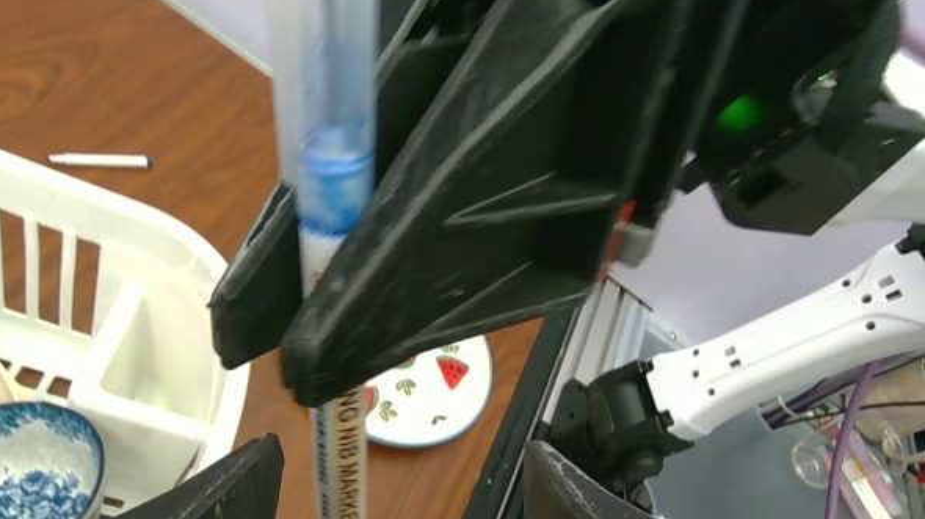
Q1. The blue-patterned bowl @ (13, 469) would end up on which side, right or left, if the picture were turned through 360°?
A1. left

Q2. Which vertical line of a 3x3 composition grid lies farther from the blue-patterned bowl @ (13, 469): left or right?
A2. right

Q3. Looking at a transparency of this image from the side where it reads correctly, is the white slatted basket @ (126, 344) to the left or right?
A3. left

